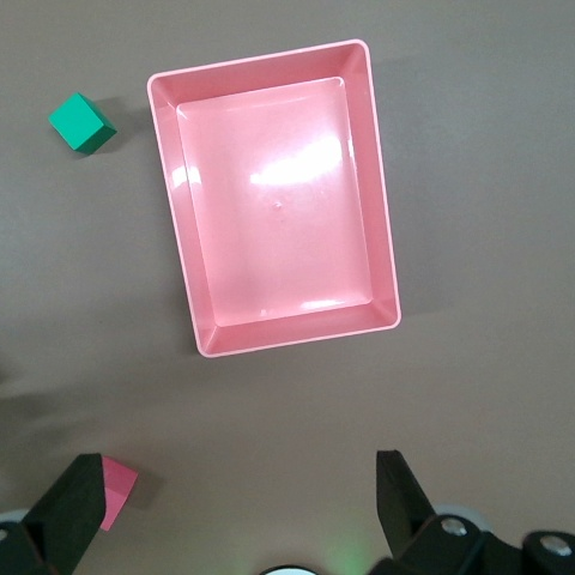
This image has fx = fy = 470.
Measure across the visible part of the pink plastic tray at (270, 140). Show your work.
Actual size ~ 32.2 cm
Edge pixels: (256, 58), (304, 340)
Size in the image = sqrt((304 - 256)**2 + (340 - 58)**2) = 286 px
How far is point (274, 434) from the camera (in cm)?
66.8
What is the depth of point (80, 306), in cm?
63.4
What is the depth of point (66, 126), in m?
0.548
